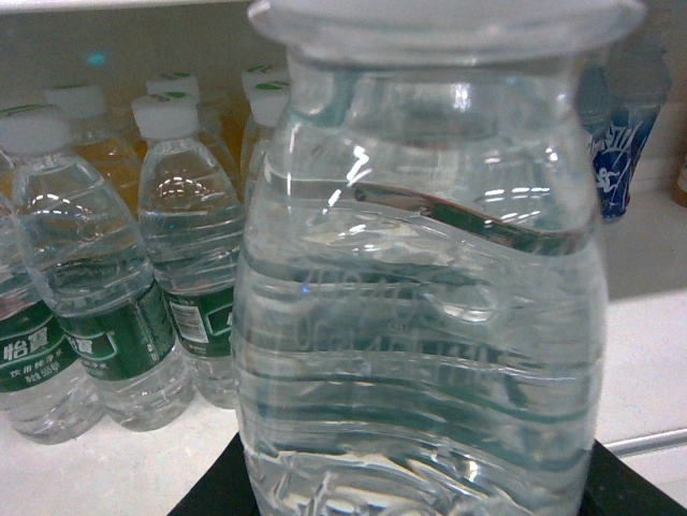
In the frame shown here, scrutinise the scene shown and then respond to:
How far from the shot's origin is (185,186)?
0.237m

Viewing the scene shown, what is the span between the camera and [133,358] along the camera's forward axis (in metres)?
0.273

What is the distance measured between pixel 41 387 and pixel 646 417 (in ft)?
1.384

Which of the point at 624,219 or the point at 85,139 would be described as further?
the point at 624,219

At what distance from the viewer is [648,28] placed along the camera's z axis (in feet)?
1.468

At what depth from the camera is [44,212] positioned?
0.225 metres

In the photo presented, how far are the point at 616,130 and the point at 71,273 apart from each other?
532 millimetres

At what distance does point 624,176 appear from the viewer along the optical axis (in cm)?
49.9

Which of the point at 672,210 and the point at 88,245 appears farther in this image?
the point at 672,210

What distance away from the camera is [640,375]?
0.338 metres

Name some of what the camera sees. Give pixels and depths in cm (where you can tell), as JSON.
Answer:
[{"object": "white shelf", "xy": [666, 367], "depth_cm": 34.4}, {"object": "water", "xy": [424, 312]}]

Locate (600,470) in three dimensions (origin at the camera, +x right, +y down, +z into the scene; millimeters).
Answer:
(38, 31, 65)

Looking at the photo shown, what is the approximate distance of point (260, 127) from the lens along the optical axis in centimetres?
24.1

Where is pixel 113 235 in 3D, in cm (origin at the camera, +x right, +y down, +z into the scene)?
(-13.6, -1.8, 24.1)

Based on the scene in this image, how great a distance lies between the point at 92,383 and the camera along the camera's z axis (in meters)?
0.290

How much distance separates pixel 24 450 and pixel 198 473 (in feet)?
0.450

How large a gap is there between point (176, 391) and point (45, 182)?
16.9cm

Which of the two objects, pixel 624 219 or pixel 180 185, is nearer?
pixel 180 185
